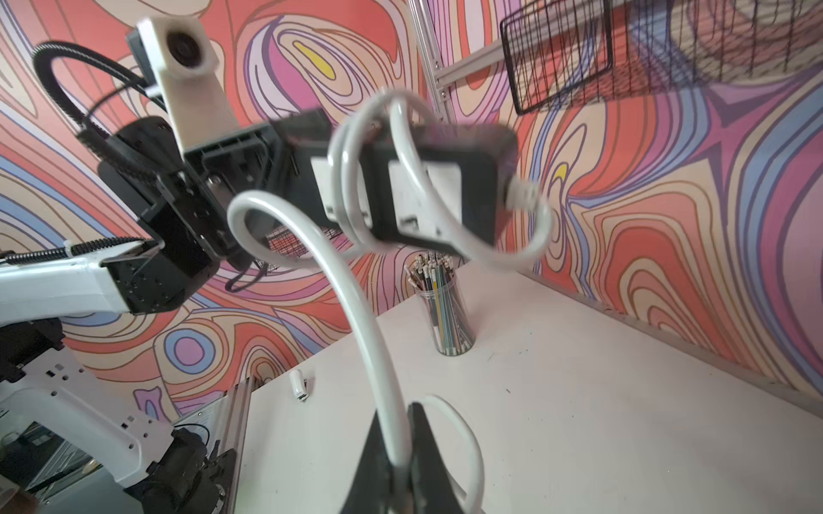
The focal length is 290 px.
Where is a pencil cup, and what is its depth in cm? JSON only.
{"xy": [441, 302], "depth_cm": 52.2}
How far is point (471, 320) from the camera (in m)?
0.64
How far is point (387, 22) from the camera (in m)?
0.66
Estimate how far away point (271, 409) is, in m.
0.63
